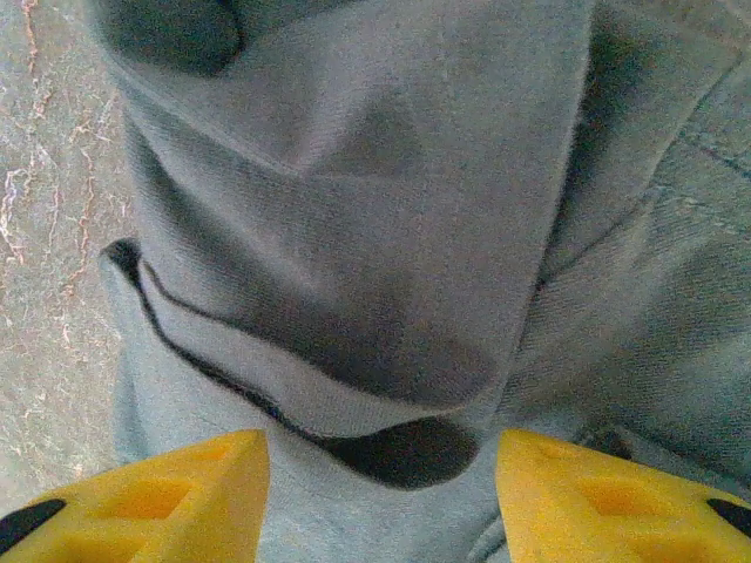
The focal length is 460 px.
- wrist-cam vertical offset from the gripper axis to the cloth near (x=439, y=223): 4.6 centimeters up.
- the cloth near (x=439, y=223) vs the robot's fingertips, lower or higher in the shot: Higher.
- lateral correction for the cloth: Right.
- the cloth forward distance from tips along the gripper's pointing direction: 0.9 centimeters.
